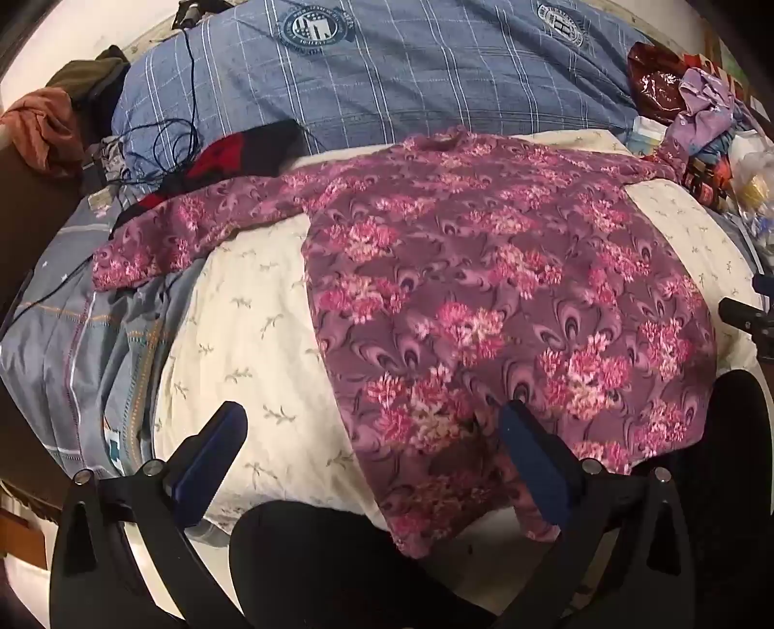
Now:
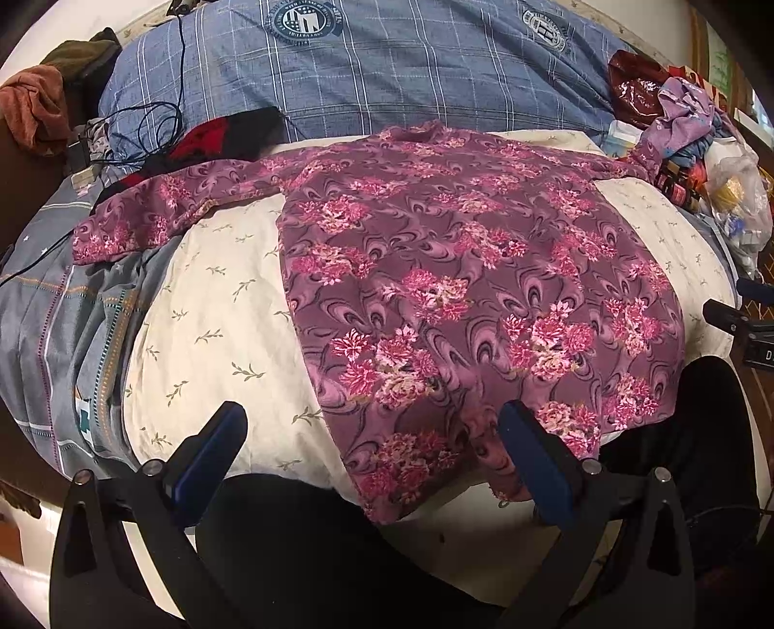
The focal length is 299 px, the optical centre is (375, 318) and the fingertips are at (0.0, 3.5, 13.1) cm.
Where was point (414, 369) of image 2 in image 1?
[449, 413]
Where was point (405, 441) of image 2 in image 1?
[438, 482]
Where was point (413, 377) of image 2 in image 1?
[448, 420]
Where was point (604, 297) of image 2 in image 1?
[640, 321]
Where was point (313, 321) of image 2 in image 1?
[345, 364]
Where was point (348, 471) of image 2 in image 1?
[382, 512]
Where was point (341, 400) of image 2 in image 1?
[376, 446]
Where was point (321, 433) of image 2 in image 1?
[356, 476]
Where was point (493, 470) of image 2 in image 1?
[524, 511]
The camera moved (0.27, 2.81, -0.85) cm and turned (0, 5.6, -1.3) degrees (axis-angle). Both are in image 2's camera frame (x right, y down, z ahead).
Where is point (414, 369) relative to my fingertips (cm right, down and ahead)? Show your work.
In image 1: (449, 413)
Lens distortion: too large to triangulate
Estimated depth ≈ 19.3 cm
Right of the camera = (x - centre x) · depth / focal length = (414 - 375) · 19.3 / 299 = 2.5 cm
Down from the camera = (y - centre y) · depth / focal length = (369 - 318) · 19.3 / 299 = 3.3 cm
Offset = (right, down, depth) - fingertips = (2.5, 3.3, 19.3) - (0.0, 3.5, 13.1) = (2.5, -0.2, 6.2) cm
Would closing now pinch that exact spot? no
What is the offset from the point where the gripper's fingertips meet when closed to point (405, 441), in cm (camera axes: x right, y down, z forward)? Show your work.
In image 1: (438, 482)
Lens distortion: too large to triangulate
Estimated depth ≈ 18.0 cm
Right of the camera ≈ 1.9 cm
Down from the camera ≈ 7.9 cm
Offset = (right, down, depth) - fingertips = (1.9, 7.9, 18.0) - (0.0, 3.5, 13.1) = (1.9, 4.4, 4.9) cm
Would closing now pinch that exact spot? no
